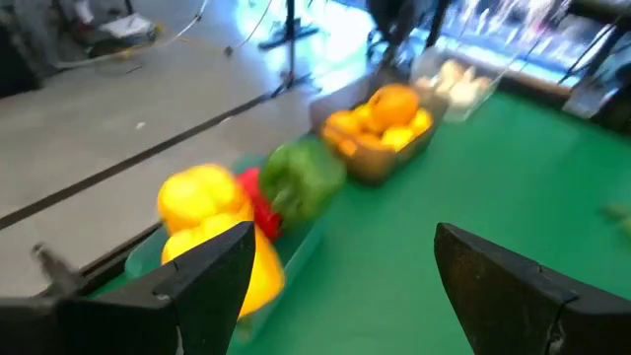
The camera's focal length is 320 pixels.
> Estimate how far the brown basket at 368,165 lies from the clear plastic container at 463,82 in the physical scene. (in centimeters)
33.9 cm
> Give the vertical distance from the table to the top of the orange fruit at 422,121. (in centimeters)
5.7 cm
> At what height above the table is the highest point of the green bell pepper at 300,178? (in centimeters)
13.9 cm
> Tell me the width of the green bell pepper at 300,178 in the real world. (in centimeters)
7.4 cm
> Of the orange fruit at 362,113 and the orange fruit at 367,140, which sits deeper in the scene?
The orange fruit at 362,113
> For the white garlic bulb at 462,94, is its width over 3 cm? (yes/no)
Yes
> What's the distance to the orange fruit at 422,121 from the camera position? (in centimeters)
48.5 cm
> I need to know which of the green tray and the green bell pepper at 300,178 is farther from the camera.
The green tray
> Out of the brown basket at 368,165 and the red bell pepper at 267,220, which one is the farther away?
The brown basket
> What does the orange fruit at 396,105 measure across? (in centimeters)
7.2 cm
